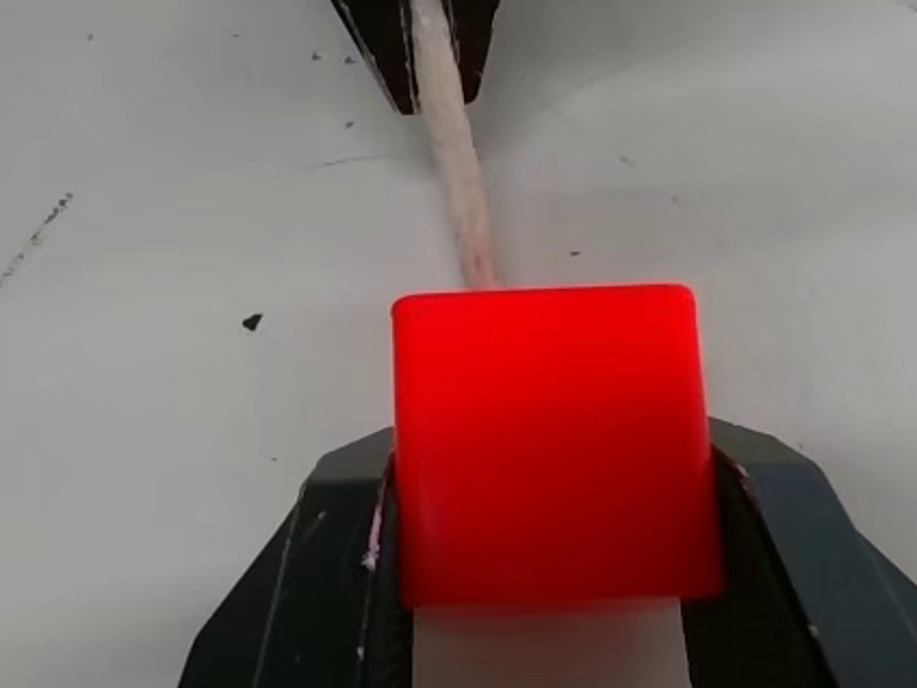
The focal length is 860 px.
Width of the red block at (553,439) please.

2.9 cm

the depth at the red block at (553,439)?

7.7 cm

